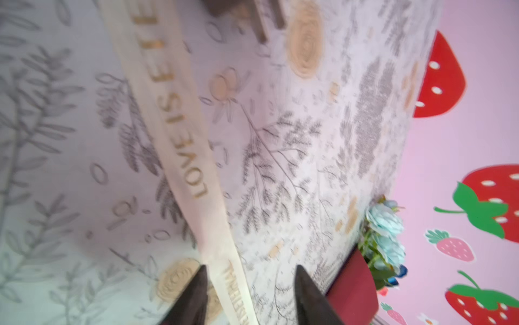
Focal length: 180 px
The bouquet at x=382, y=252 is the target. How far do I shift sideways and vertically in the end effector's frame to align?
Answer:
Right by 24.6 cm, down by 19.0 cm
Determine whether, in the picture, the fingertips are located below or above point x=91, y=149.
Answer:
Below
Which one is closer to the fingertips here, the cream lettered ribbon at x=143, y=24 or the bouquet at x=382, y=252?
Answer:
The cream lettered ribbon
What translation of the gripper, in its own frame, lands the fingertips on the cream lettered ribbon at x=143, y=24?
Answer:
Left by 3.8 cm, up by 10.2 cm, forward by 1.9 cm
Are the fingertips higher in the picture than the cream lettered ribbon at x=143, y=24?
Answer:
No
